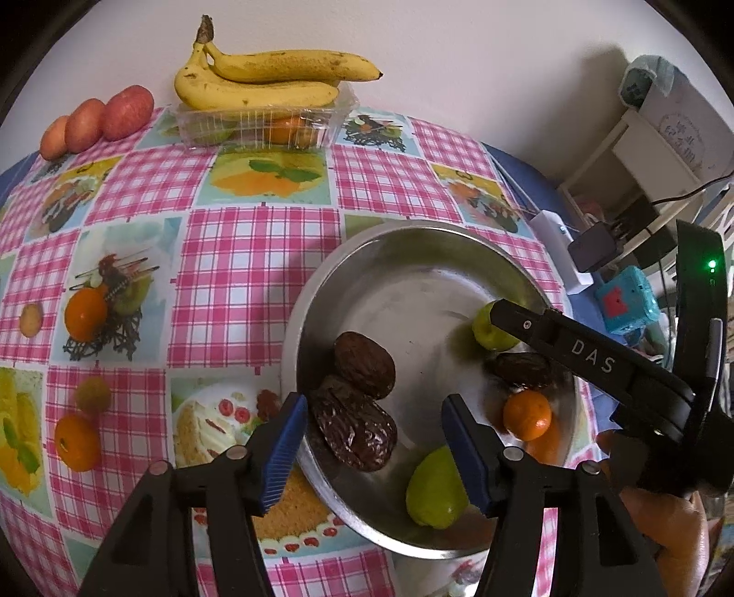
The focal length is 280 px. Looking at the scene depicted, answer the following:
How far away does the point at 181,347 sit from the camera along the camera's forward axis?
14.7 cm

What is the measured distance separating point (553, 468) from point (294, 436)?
8.5cm

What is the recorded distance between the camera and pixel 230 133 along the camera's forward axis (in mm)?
201

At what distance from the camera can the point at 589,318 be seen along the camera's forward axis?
286 millimetres

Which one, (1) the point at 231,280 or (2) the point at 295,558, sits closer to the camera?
(2) the point at 295,558

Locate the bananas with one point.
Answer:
[271, 78]

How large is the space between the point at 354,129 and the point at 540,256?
0.275 meters

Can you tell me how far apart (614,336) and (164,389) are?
20.05 inches

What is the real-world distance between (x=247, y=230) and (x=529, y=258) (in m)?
0.279

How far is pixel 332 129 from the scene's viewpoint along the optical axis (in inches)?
9.01

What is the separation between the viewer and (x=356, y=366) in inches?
5.91

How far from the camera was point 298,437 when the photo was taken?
0.092 meters

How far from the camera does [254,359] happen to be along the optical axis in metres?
0.160

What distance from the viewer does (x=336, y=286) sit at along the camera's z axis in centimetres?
16.7

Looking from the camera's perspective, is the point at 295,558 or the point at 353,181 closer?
the point at 295,558

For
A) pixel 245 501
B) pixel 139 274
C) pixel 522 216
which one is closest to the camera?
pixel 245 501

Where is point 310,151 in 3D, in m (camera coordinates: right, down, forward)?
(-0.064, -0.178, 0.248)

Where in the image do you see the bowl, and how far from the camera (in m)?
(413, 257), 0.209 m

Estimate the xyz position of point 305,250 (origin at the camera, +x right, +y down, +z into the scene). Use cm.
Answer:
(-4.8, -5.3, 19.5)

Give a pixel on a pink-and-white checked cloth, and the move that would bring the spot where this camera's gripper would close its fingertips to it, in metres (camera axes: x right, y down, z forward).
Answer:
(257, 257), offset (-0.080, -0.080, 0.052)
